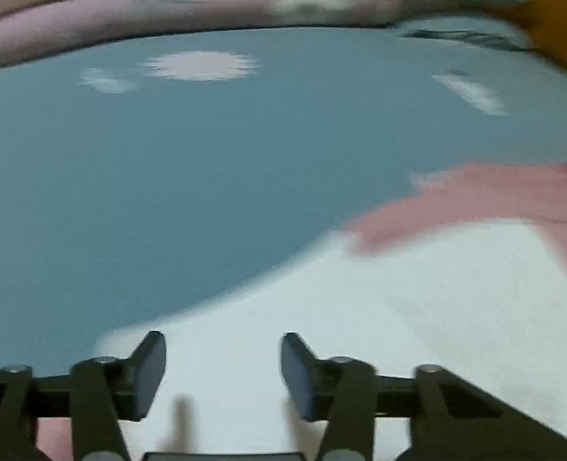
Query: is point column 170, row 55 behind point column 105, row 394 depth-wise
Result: yes
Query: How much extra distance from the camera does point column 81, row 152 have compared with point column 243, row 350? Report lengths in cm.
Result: 13.8 cm
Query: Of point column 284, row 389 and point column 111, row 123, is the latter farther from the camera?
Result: yes
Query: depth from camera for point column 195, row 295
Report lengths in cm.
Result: 23.2 cm
